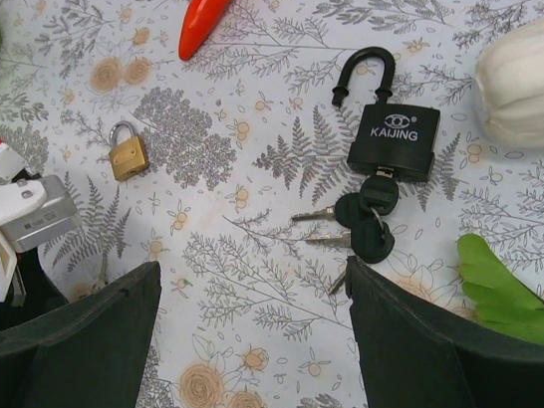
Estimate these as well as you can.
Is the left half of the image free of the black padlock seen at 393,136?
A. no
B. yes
B. yes
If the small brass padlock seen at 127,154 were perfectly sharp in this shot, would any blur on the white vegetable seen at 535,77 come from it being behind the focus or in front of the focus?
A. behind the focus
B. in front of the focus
B. in front of the focus
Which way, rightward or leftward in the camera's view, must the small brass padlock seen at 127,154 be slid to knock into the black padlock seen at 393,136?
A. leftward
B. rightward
B. rightward
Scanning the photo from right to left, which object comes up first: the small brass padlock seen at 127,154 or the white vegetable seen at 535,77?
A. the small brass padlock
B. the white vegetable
B. the white vegetable
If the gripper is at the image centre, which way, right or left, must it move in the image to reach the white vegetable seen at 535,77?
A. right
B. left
A. right
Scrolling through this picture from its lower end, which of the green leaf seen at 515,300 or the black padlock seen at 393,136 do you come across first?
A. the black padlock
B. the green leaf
B. the green leaf
